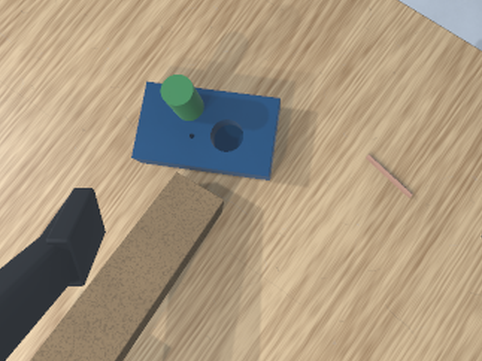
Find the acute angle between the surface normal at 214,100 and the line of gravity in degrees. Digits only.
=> 0
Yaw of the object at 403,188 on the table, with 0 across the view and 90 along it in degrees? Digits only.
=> 45
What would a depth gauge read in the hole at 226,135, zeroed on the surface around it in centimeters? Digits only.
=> 1.8
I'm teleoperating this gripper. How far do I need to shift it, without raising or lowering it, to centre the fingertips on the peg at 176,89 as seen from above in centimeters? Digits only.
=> 12.5
